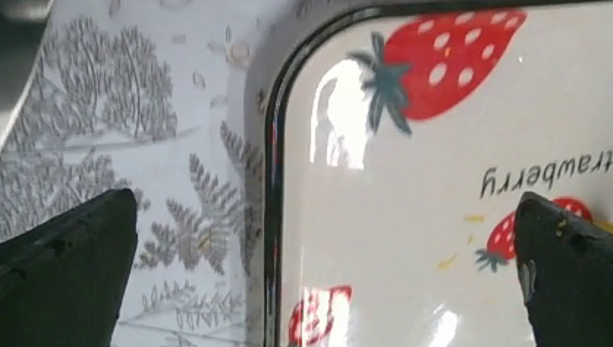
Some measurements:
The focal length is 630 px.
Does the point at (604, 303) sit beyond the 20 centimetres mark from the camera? No
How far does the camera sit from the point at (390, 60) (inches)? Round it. About 10 inches
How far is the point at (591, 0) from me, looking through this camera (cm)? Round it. About 29 centimetres
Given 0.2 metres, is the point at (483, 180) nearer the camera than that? No
